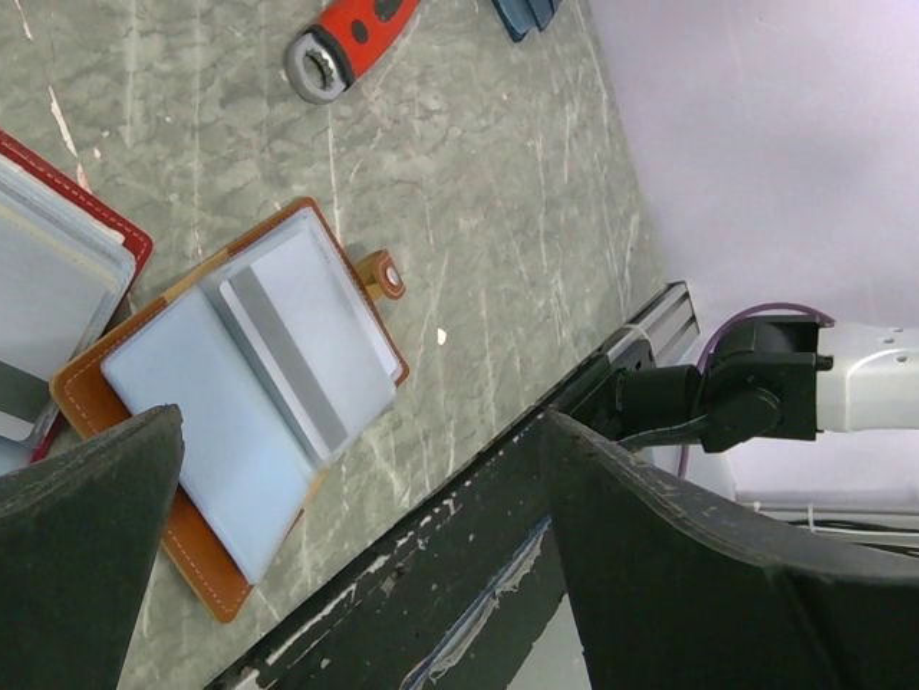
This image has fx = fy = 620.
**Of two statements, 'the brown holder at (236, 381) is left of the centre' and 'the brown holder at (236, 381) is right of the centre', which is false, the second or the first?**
the second

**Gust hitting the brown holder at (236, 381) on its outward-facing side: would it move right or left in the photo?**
right

